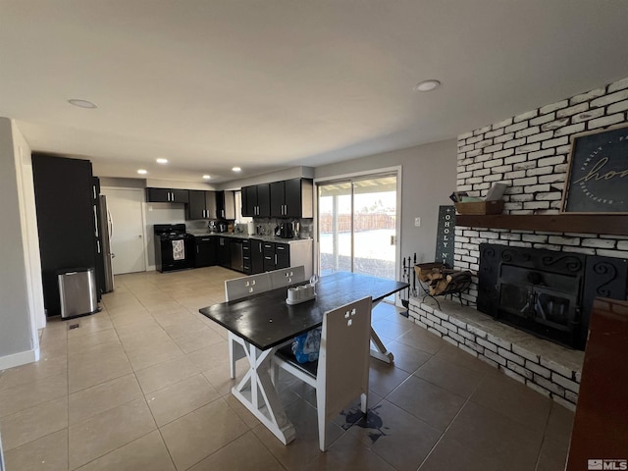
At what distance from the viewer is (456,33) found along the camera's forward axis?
4.36ft

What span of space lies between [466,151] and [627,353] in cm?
267

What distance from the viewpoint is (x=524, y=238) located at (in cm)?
253

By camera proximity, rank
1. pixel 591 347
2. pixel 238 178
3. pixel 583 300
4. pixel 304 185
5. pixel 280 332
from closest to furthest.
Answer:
pixel 591 347, pixel 280 332, pixel 583 300, pixel 304 185, pixel 238 178

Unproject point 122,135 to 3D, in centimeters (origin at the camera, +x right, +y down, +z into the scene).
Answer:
(-213, -111, 293)

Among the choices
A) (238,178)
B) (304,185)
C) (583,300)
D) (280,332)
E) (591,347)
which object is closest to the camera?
(591,347)

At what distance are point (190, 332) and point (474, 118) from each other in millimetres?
3822

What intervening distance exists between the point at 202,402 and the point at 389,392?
1.45 meters

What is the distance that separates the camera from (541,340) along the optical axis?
7.47 feet

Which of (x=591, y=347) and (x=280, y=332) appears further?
(x=280, y=332)

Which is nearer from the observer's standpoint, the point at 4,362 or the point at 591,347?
the point at 591,347

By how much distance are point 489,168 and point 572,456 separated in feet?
8.93

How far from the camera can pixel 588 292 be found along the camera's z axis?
6.82 feet

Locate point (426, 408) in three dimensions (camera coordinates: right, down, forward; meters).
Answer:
(0.82, 1.27, 1.93)

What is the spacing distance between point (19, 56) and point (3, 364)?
2695 mm

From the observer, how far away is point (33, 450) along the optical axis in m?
1.60

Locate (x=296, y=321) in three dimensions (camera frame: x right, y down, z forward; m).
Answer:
(-0.11, 0.55, 1.70)

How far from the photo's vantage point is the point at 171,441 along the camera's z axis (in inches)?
65.6

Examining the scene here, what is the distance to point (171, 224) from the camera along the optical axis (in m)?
6.84

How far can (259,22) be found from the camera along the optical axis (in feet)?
4.07

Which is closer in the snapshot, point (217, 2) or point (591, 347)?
point (591, 347)

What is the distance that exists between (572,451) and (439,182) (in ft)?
9.91

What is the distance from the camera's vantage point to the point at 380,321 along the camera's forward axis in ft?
11.3
